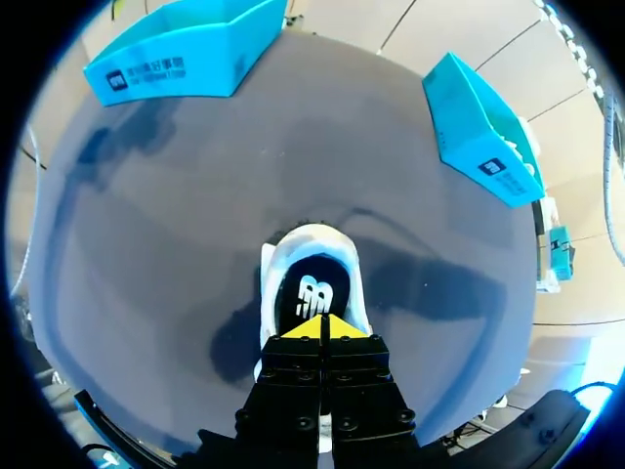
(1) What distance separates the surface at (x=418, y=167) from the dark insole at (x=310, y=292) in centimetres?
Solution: 29.7 cm.
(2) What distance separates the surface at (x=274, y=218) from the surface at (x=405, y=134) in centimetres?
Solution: 29.0 cm.
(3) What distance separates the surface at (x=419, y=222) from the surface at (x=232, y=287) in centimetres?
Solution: 28.6 cm.
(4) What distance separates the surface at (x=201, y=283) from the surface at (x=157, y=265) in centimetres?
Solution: 6.8 cm.
